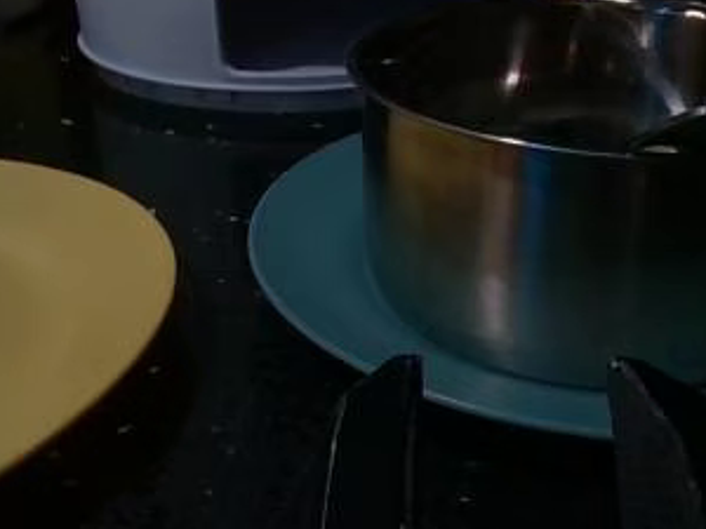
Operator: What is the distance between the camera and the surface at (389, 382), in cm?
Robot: I'd estimate 9.9 cm.
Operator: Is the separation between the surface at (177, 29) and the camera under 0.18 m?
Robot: no
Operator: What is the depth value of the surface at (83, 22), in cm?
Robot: It's roughly 48.2 cm from the lens.
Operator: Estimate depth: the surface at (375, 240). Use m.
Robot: Somewhere near 0.269 m.
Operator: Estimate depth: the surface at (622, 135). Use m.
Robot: The surface at (622, 135) sits about 0.304 m away.
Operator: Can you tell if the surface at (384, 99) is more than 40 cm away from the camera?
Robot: no
